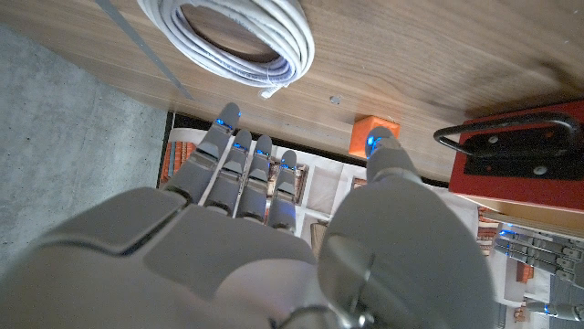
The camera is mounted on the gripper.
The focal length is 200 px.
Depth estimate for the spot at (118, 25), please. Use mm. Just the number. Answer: 233
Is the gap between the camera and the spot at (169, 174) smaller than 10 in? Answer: no
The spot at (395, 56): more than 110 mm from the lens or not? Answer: yes
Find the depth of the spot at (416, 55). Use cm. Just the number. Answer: 17.2
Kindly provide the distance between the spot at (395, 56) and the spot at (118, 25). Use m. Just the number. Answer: 0.302
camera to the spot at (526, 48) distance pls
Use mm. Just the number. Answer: 144
